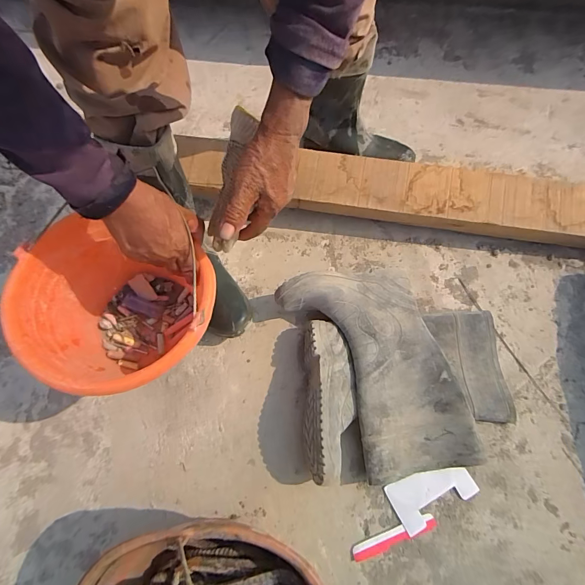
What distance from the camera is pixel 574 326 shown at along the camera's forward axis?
2.147 ft

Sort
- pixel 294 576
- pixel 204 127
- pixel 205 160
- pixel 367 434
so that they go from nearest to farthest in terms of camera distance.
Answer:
pixel 294 576, pixel 367 434, pixel 205 160, pixel 204 127

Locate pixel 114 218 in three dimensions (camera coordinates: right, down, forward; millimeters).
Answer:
(-193, -80, 370)

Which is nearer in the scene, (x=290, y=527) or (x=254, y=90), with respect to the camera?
(x=290, y=527)

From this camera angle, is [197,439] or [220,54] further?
[220,54]

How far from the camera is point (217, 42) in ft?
3.53

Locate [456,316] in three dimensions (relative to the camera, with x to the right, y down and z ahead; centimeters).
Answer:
(31.3, 4.6, 65.2)

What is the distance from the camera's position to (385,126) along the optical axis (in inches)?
35.29

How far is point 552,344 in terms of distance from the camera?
643 mm

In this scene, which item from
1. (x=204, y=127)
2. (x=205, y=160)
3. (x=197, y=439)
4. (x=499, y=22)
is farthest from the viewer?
(x=499, y=22)

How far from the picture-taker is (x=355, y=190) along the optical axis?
0.70 metres

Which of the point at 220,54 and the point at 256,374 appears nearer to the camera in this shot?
the point at 256,374

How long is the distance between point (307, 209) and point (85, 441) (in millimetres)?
629

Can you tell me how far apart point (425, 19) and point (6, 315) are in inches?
51.56

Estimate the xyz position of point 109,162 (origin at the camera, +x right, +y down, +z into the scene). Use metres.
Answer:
(-0.183, -0.130, 0.342)

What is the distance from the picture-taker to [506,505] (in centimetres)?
54.2

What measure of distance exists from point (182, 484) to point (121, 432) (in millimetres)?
148

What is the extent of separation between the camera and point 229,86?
0.98 metres

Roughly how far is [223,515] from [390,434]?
300 mm

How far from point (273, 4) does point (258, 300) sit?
48.9 centimetres

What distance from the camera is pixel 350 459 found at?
0.58 m

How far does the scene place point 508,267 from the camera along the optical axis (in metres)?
0.71

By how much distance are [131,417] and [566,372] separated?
2.603 ft
